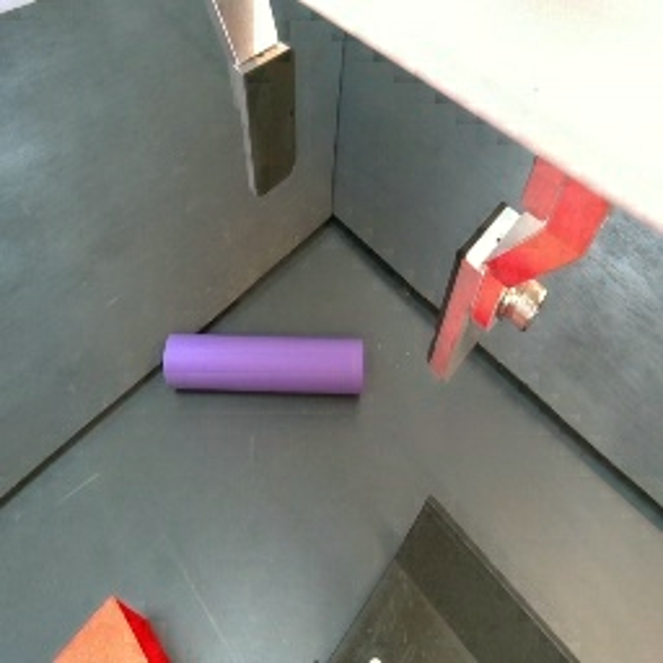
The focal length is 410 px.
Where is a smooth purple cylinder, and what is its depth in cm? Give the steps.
Position in the image: (200, 363)
Edges: (164, 361), (363, 366)
Size in the image = √((363 − 164)² + (366 − 361)²) = 199 px
Real size ≈ 14.9 cm
Distance = focal length × real size ÷ size in the image = 410 × 14.9 ÷ 199 = 30.7 cm
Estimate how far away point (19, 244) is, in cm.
27.6
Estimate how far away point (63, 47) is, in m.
0.28
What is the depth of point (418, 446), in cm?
30.4
